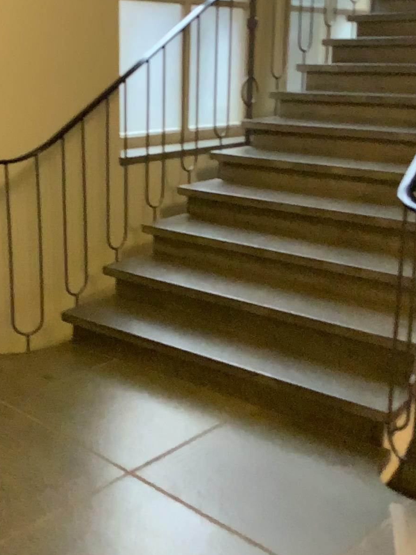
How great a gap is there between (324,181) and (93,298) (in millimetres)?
1395

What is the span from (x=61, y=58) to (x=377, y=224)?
1.77 meters

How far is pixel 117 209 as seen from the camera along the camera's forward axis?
158 inches

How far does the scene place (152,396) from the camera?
308 cm

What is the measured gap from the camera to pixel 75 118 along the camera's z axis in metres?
3.61

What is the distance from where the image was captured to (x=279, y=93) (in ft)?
15.5

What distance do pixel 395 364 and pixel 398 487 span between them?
1.94 feet

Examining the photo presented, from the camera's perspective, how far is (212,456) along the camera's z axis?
8.67 ft

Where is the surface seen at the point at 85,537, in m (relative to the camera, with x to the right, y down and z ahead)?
(-0.35, 0.75, 2.17)

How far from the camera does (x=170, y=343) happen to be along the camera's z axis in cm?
321

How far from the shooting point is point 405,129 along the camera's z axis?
4.26 metres

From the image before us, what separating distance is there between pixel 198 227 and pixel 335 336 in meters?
1.08

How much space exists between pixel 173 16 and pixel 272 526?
3.21m

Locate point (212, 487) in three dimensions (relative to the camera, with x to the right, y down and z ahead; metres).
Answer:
(0.01, 0.68, 2.45)

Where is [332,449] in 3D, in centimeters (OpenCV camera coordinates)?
(44, 61, 273)

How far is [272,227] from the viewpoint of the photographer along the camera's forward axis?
12.6 feet

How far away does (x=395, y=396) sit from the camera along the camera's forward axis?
2.80 m
